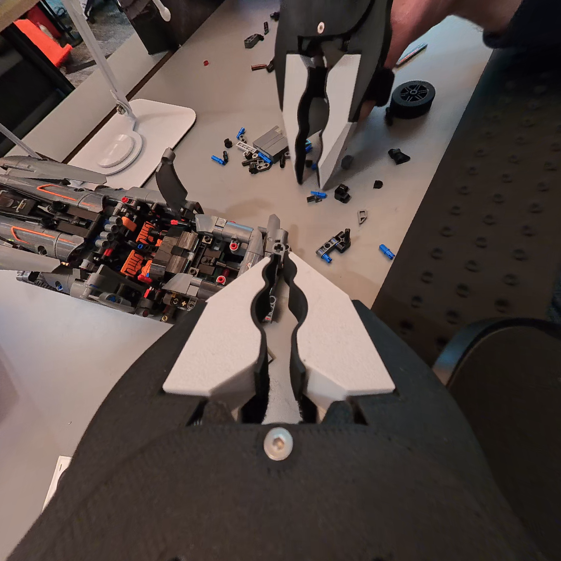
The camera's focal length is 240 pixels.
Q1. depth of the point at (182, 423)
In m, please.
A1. About 0.056 m from the camera.

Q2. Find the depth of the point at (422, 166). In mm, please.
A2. Approximately 235 mm.

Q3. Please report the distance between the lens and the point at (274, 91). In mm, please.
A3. Roughly 332 mm from the viewpoint.

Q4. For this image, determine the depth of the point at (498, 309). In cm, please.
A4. Depth: 15.8 cm.

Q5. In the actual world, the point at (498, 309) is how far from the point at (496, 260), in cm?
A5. It's about 3.7 cm.

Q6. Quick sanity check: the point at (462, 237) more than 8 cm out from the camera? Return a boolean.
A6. true

